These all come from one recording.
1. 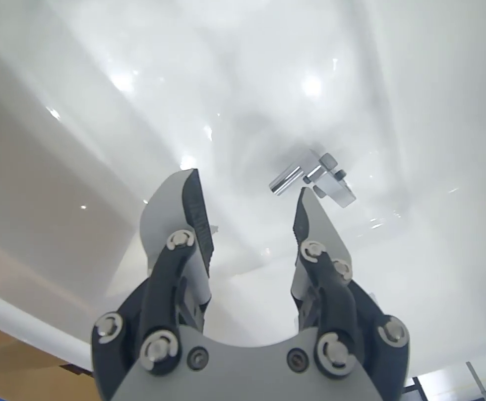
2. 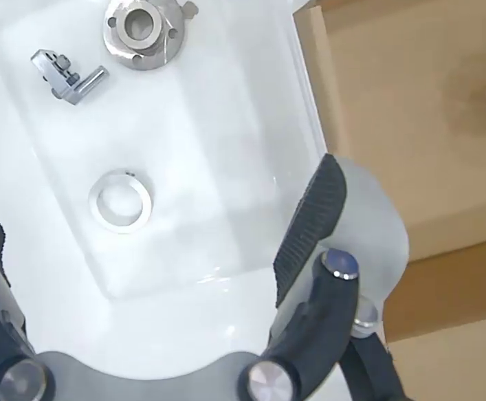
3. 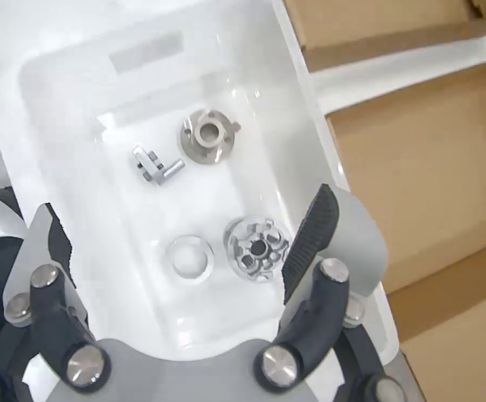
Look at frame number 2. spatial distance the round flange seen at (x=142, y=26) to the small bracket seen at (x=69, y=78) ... 6.5 cm.
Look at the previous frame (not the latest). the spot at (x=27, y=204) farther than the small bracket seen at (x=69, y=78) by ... 3.9 cm.
